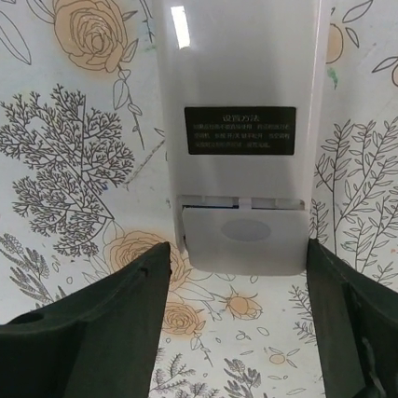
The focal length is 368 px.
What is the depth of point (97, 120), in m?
0.144
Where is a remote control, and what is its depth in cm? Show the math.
Position in the image: (240, 79)
Opposite edges: (165, 126), (317, 126)
Size in pixels = 317 - 165 = 152 px
Actual size ~ 5.0 cm
Distance from the camera = focal length * actual size / size in pixels = 368 * 5.0 / 152 = 12.1 cm
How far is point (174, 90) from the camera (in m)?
0.115
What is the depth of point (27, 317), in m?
0.076
